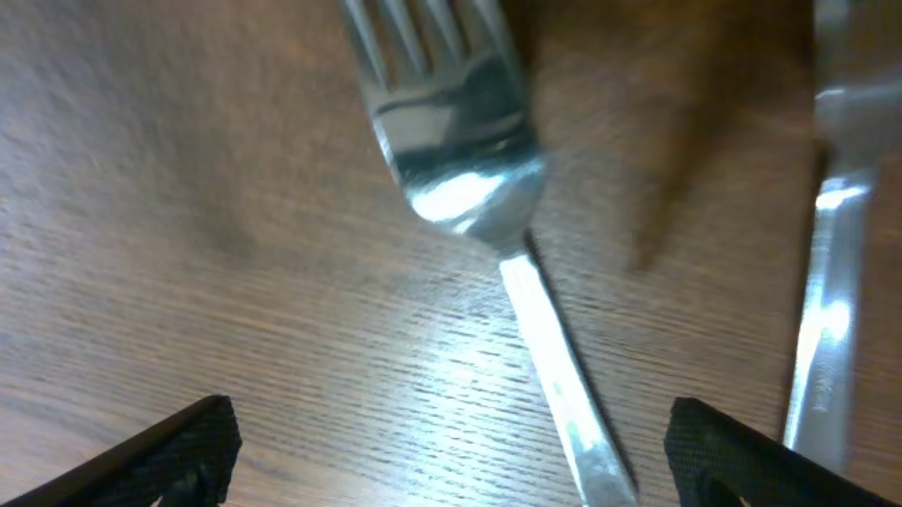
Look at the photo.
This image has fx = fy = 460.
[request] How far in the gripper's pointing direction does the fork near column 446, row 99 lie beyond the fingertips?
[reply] Roughly 0.9 in.
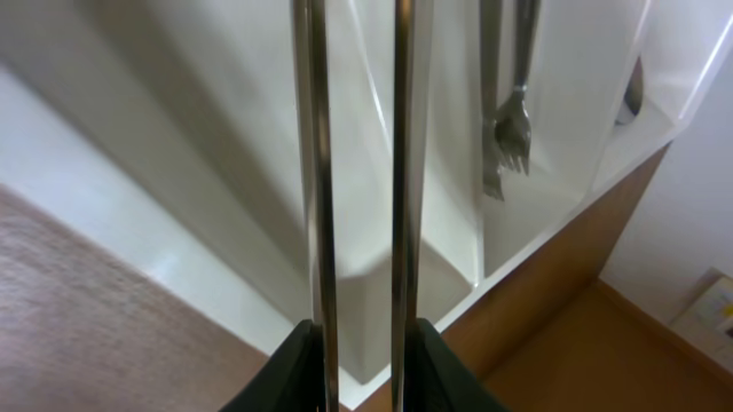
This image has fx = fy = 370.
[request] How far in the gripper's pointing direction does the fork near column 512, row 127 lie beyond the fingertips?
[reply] Roughly 6.1 in.
